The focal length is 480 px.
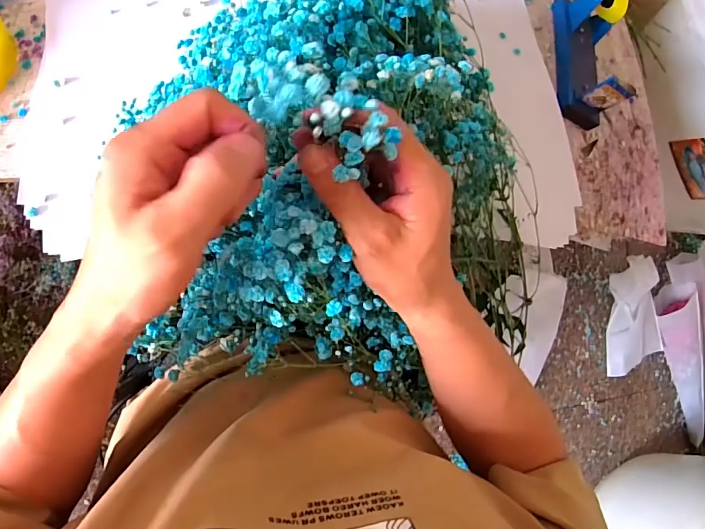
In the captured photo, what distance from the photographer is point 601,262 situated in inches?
57.31

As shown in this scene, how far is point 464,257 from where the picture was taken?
51.0cm

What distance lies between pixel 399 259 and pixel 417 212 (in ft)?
0.090

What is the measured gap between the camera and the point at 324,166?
257 mm

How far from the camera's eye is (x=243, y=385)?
1.087 ft

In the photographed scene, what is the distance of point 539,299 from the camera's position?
127.5cm

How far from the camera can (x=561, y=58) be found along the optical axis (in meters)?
0.618

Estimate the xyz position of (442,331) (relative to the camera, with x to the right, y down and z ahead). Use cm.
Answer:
(5.9, 4.2, 30.5)

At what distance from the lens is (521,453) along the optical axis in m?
0.345

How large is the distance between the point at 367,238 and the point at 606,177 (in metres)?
0.540

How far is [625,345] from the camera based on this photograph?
4.569ft

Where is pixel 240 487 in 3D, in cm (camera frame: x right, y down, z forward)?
(-5.8, 12.4, 24.0)

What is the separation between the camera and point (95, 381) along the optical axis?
0.221m

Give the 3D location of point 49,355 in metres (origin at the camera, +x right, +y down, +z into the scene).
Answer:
(-0.153, 0.045, 0.205)
